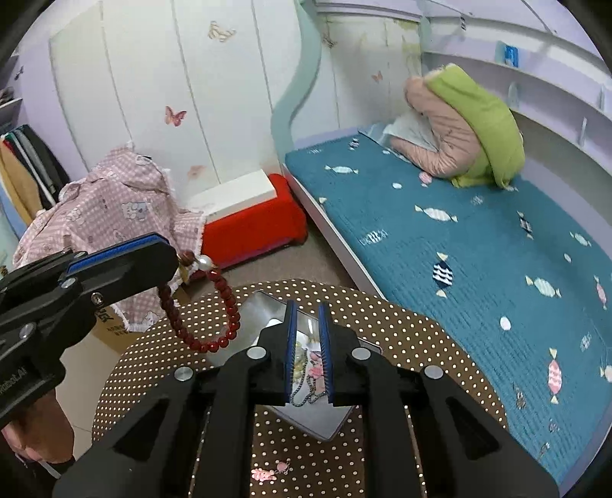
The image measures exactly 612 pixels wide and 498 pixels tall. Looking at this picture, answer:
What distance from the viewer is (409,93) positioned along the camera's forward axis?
36.11 inches

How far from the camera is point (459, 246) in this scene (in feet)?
2.191

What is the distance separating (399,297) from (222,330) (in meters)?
0.477

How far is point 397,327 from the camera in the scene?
25.6cm

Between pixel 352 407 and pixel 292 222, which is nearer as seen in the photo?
pixel 352 407

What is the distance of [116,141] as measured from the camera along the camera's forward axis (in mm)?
884

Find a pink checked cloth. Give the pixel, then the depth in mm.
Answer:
(111,207), 667 mm

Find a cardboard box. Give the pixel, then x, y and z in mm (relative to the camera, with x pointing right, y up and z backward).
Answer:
(114, 326), at (-838, -334, -740)

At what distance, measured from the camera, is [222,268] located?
127.4 cm

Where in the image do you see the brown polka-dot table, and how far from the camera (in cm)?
(420,337), 24.1 cm

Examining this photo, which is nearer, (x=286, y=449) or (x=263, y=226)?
(x=286, y=449)

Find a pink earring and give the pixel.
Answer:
(267, 473)

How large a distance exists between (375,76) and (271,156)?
866 mm

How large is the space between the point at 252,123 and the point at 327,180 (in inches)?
22.26

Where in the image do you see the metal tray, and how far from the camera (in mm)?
(267, 306), 234 mm

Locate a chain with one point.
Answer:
(306,387)

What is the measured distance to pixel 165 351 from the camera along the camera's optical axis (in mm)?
273

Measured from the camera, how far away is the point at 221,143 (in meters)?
1.172

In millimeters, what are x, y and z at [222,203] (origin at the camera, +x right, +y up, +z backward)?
(-424, 234, -1143)

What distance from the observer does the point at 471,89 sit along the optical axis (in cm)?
68.9

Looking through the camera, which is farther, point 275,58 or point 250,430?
point 275,58

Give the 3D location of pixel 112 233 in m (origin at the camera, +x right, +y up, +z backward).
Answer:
(-0.709, 0.059, -0.651)

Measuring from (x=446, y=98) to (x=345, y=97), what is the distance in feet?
2.157
